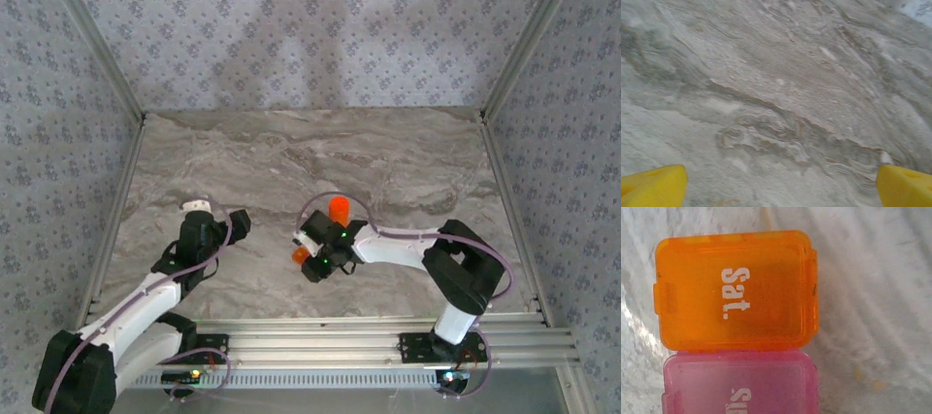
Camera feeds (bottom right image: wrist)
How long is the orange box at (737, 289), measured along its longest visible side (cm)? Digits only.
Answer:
4.0
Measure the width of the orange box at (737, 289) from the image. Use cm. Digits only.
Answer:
2.8
